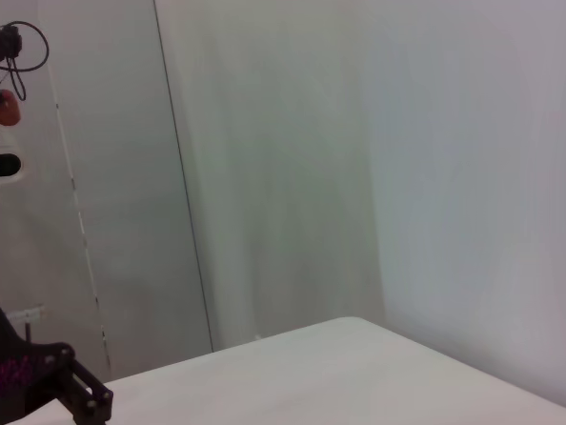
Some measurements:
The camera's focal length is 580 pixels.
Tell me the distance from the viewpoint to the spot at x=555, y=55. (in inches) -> 18.0 in
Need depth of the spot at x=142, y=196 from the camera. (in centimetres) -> 127.7 cm
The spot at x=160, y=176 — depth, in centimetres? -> 128.5 cm
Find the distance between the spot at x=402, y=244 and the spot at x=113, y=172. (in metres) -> 0.772 m
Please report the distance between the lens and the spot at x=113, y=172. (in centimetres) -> 124.6 cm
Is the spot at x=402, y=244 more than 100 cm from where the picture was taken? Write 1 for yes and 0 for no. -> 0
